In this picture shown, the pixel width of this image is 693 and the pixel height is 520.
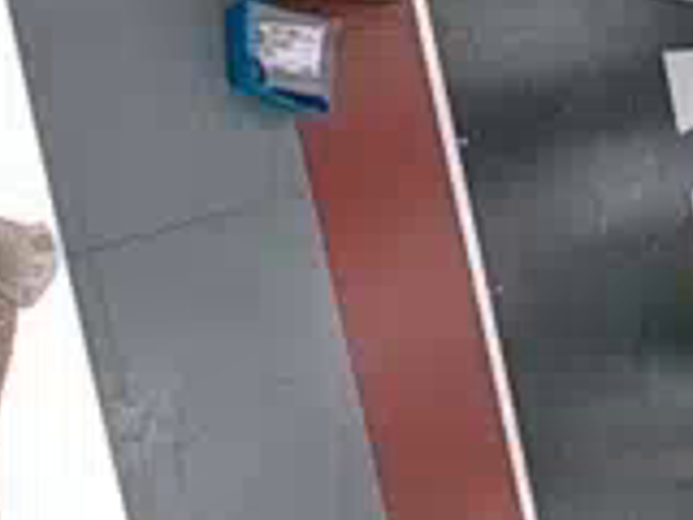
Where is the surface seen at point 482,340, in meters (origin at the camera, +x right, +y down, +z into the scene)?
(0.433, 0.257, 3.090)

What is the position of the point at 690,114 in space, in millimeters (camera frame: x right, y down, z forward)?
(2380, -1017, 6678)

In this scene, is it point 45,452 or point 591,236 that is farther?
point 591,236

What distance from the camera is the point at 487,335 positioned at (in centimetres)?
311.6

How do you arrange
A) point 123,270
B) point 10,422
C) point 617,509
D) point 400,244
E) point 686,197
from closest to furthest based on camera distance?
point 10,422
point 123,270
point 400,244
point 617,509
point 686,197

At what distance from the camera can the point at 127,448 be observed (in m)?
1.650

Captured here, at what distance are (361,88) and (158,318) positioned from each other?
110.5 centimetres

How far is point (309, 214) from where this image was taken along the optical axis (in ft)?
7.482

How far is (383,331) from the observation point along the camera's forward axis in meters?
2.514

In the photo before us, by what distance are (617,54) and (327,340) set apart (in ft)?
11.743

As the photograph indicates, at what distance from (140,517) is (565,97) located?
10.403 feet

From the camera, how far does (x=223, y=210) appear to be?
1.987m

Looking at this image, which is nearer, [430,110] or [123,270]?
[123,270]

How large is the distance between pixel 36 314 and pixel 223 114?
154.9 cm

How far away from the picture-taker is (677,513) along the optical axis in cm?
483.8

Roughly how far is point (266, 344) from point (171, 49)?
26.07 inches

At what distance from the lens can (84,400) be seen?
54.8cm

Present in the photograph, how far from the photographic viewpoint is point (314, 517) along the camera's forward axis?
2115 millimetres

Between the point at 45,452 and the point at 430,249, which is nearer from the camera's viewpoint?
the point at 45,452

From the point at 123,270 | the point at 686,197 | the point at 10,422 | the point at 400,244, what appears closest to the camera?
the point at 10,422

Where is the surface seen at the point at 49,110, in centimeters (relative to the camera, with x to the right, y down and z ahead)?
(-52.1, -26.2, 160.2)

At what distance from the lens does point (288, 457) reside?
2.071 meters

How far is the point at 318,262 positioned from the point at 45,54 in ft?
2.956
